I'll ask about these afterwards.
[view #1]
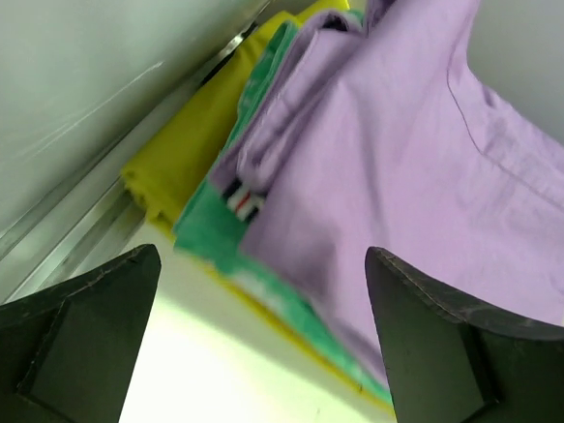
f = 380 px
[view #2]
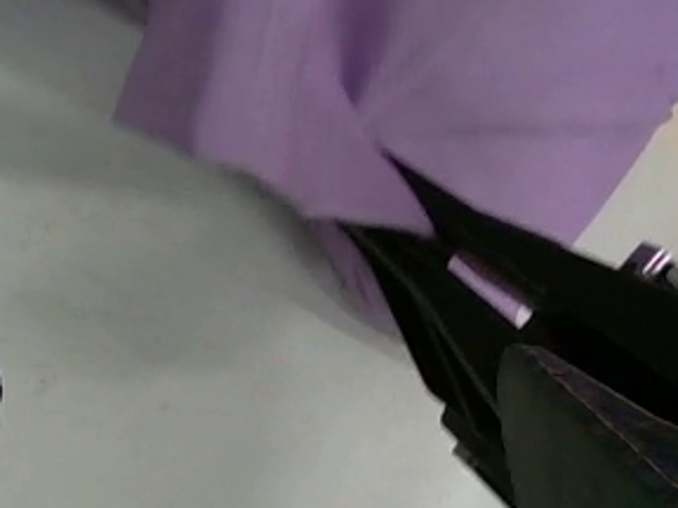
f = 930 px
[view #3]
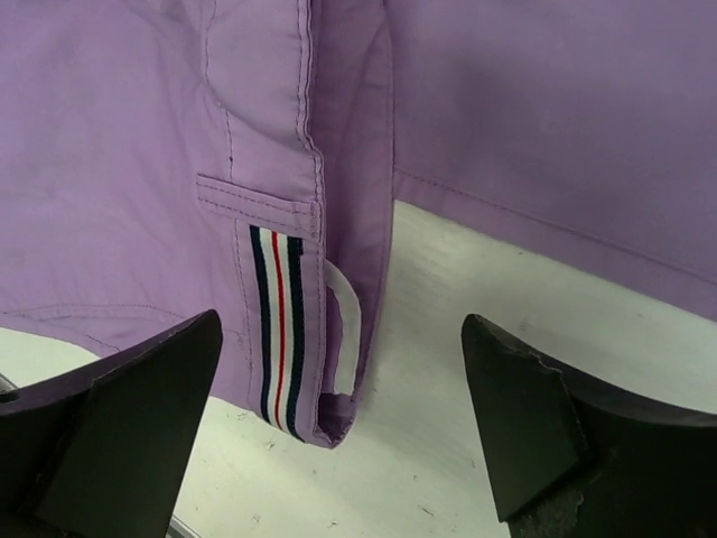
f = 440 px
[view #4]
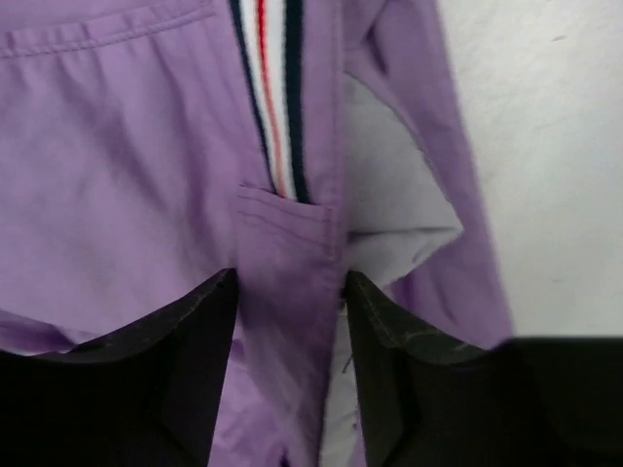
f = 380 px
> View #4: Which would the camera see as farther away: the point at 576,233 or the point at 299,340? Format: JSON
{"answer": "point at 576,233"}
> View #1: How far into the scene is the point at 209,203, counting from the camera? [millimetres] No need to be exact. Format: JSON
{"answer_mm": 191}
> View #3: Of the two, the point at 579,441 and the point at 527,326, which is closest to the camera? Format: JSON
{"answer": "point at 579,441"}
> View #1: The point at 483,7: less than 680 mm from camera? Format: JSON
{"answer": true}
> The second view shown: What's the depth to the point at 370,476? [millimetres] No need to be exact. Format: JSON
{"answer_mm": 451}
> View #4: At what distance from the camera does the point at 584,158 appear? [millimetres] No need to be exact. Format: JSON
{"answer_mm": 189}
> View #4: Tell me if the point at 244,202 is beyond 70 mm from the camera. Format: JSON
{"answer": true}
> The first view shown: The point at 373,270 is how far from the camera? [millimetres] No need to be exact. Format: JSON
{"answer_mm": 138}
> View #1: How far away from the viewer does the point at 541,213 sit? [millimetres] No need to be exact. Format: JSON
{"answer_mm": 327}
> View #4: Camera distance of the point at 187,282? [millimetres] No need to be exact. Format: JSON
{"answer_mm": 192}
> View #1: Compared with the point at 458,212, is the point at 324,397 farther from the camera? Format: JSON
{"answer": true}
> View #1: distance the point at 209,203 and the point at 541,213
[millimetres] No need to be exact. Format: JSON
{"answer_mm": 292}
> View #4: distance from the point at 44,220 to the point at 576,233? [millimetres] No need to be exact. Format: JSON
{"answer_mm": 279}
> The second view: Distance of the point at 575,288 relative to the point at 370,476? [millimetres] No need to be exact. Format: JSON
{"answer_mm": 268}
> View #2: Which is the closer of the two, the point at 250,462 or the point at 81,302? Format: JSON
{"answer": "point at 81,302"}
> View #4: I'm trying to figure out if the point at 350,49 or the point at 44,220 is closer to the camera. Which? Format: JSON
{"answer": "point at 350,49"}
